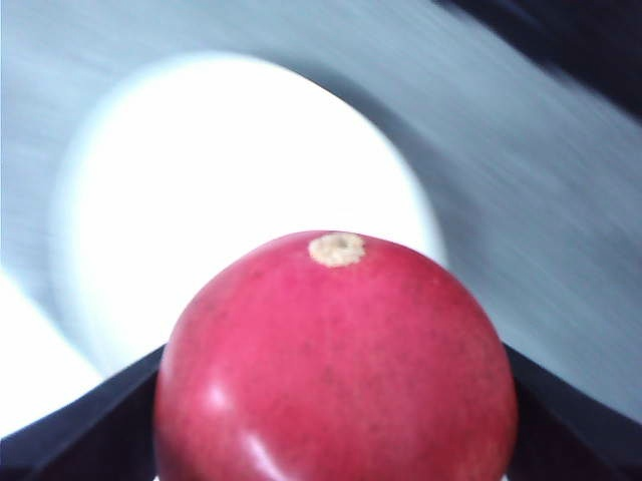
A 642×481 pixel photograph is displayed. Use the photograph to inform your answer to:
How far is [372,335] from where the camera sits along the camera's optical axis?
7.4 centimetres

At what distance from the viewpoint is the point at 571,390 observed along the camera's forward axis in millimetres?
90

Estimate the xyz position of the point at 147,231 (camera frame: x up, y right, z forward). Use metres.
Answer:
(0.004, -0.102, 0.256)

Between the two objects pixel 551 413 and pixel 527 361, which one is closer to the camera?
pixel 551 413

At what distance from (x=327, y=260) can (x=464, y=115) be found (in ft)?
0.494

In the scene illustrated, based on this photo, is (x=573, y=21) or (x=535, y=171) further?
(x=535, y=171)

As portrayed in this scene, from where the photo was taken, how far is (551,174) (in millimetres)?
200

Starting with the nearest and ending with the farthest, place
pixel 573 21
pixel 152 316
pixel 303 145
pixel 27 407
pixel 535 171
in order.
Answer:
pixel 573 21 < pixel 535 171 < pixel 303 145 < pixel 152 316 < pixel 27 407

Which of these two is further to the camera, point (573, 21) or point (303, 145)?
point (303, 145)

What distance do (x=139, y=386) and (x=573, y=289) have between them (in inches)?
7.19

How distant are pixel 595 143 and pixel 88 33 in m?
0.272

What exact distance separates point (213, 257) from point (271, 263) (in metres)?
0.168

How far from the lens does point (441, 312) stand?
0.079 metres

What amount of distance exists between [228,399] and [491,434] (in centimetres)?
4.3

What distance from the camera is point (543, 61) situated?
19.6 cm

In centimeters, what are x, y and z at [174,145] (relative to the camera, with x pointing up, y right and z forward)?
(5.1, -8.4, 24.5)

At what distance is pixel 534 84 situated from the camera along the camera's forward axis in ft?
0.653

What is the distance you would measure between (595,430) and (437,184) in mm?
150

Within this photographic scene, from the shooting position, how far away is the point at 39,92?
0.276 metres

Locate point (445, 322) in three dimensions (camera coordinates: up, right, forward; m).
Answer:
(-0.014, 0.020, 0.078)

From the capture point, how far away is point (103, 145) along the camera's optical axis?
0.242 metres

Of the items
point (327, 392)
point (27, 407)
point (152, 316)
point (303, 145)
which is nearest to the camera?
point (327, 392)

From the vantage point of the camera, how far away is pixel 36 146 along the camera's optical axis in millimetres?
279
